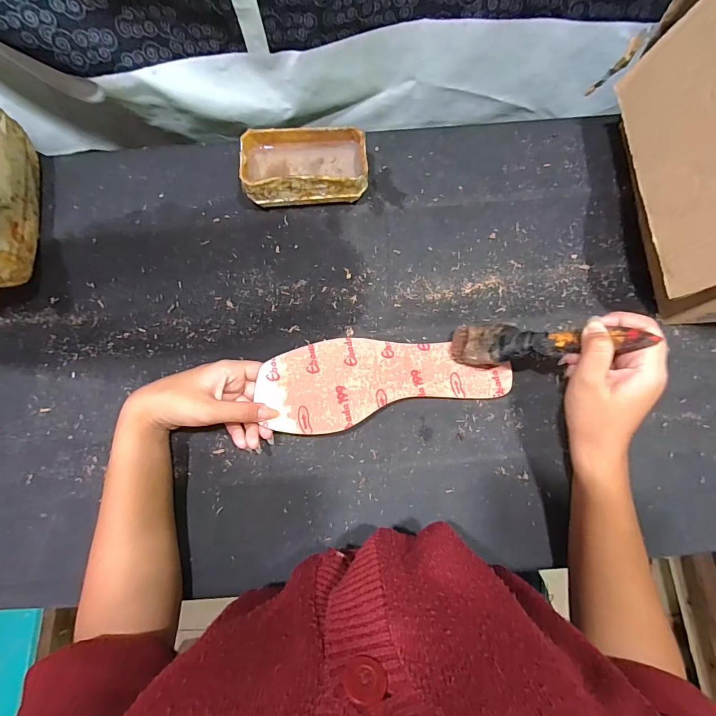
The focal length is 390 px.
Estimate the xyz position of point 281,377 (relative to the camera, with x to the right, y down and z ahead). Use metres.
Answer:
(-0.071, 0.018, 0.356)

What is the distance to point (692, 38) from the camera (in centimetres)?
31.8

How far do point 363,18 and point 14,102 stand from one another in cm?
54.9

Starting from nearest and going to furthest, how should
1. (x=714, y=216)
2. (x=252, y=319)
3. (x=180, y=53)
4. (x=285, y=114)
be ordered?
(x=714, y=216)
(x=252, y=319)
(x=180, y=53)
(x=285, y=114)

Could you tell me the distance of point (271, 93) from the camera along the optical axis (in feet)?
1.90

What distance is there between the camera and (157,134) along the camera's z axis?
0.62 m

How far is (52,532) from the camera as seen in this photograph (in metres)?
0.35

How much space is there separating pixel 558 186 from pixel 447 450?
0.31m

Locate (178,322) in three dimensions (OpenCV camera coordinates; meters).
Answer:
(-0.197, -0.039, 0.424)

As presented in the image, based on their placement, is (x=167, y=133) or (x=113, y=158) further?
(x=167, y=133)

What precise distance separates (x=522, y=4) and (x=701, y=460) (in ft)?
1.94

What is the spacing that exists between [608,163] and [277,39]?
440 mm

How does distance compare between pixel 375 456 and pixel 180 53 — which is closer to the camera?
pixel 375 456

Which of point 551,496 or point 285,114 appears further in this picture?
point 285,114

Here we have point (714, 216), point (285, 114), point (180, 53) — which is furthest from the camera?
point (285, 114)

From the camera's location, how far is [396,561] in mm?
246

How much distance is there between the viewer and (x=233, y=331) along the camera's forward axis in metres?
0.41

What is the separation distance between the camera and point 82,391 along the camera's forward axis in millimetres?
378

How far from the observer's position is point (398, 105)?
2.119ft

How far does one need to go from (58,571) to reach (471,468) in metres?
0.38

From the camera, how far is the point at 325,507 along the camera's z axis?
0.36 metres

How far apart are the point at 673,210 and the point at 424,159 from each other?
0.788 feet

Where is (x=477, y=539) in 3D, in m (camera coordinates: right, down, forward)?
(0.107, 0.163, 0.347)
